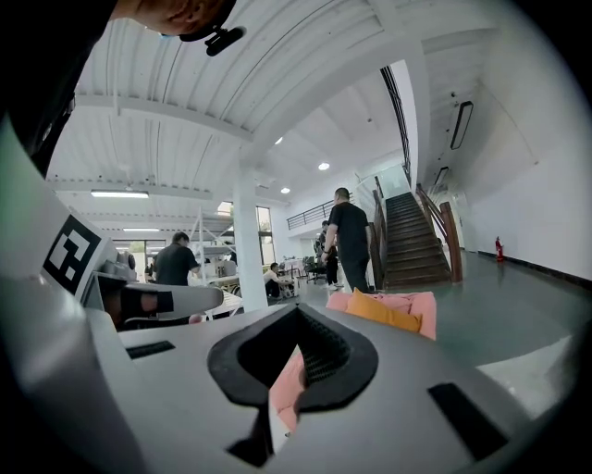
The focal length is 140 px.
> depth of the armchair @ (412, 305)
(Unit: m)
I'd say 0.56 m.
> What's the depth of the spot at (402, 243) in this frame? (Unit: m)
Around 2.86 m.
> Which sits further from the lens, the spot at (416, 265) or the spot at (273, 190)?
The spot at (273, 190) is farther.
